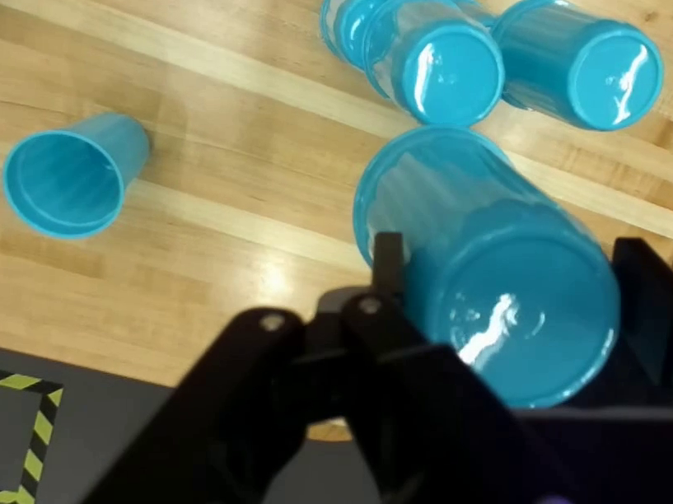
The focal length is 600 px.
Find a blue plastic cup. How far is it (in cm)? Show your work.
Position in the image: (581, 60)
Endpoints: (558, 117), (590, 17)
Size in the image = √((590 - 558)² + (117 - 17)²) = 105 px
True size ≈ 5.3 cm
Depth = focal length × true size / size in the image = 600 × 5.3 / 105 = 30.3 cm
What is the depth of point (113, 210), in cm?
41.5
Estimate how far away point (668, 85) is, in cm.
54.5
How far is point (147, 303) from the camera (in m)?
0.56
